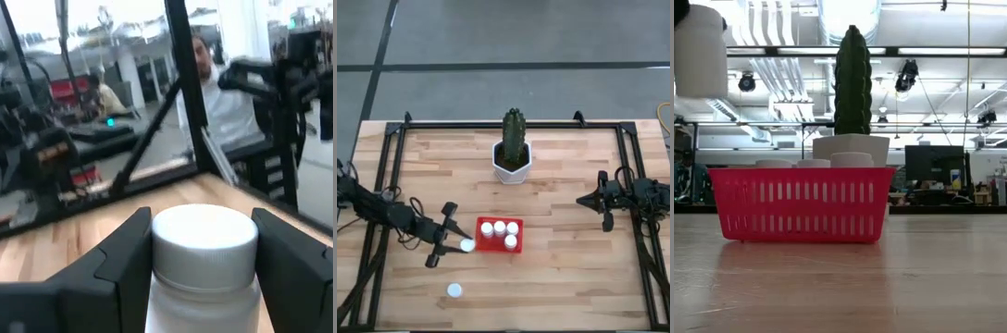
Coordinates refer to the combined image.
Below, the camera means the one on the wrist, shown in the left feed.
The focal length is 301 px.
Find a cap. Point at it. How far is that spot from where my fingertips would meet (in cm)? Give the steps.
Where the fingertips would meet: at (202, 221), depth: about 11.0 cm
Cap: at (205, 250), depth: about 8.2 cm
Forward = object depth - fingertip depth = 8.2 - 11.0 = -2.8 cm
Right of the fingertips: about -0.2 cm
Down from the fingertips: about 0.3 cm
Distance = sqrt(forward^2 + right^2 + down^2) = sqrt((-2.8)^2 + (-0.2)^2 + 0.3^2) = 2.8 cm
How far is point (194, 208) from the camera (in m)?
0.10
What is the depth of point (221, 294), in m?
0.09
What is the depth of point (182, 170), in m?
0.67
